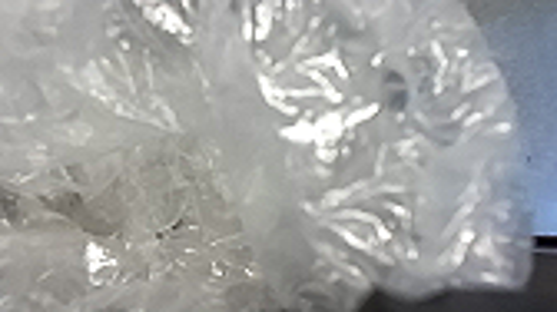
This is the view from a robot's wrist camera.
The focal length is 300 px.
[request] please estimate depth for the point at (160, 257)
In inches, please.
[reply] 7.0 in
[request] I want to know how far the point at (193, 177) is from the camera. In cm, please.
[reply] 18.2 cm
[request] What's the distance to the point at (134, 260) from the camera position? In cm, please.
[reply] 17.9 cm
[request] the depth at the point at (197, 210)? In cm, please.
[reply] 18.1 cm
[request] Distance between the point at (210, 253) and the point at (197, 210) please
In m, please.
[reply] 0.026 m
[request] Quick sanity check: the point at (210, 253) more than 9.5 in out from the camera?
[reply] no
